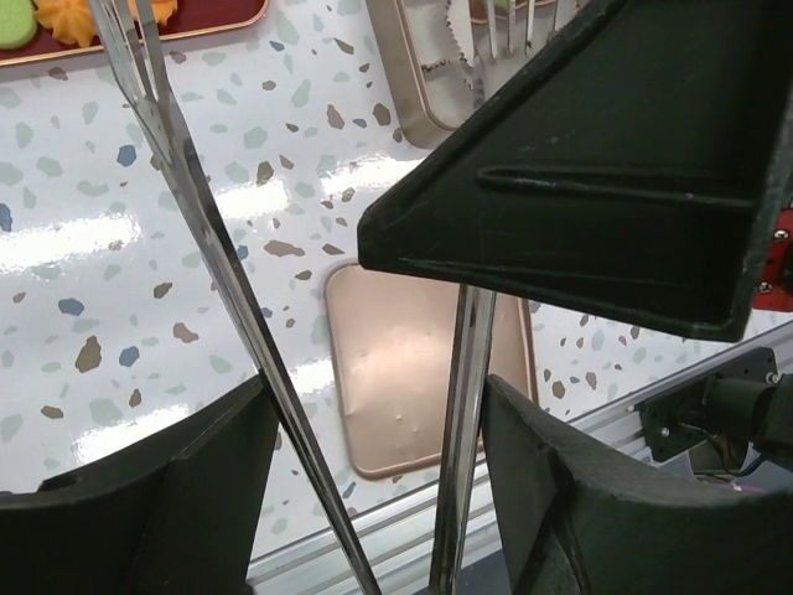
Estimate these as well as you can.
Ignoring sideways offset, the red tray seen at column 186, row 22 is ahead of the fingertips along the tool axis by 12 inches.
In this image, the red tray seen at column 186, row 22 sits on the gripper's left.
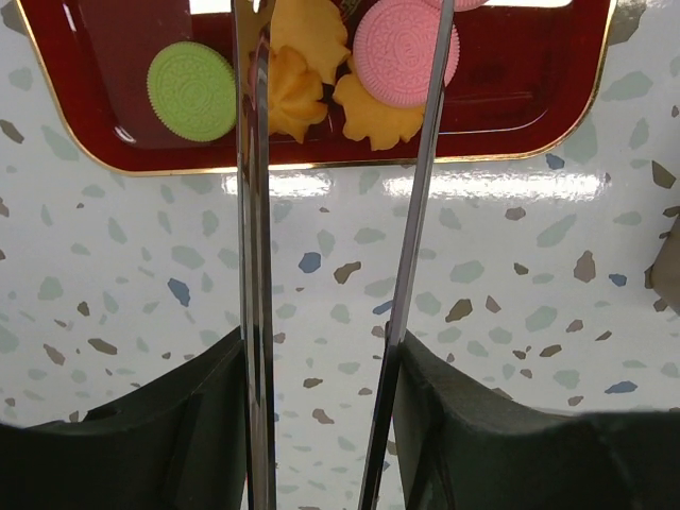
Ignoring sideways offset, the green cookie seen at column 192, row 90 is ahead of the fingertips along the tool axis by 4 inches.
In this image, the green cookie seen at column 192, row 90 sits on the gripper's left.
